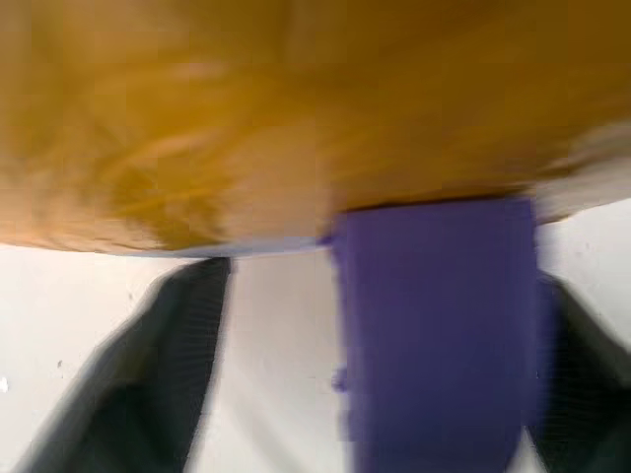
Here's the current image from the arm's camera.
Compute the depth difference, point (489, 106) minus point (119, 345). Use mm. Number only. -32
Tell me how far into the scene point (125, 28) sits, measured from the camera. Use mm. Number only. 25
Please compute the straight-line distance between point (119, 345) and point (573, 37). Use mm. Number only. 72
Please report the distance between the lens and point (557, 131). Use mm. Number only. 38
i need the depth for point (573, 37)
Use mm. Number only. 26
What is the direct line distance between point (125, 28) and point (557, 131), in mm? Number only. 39
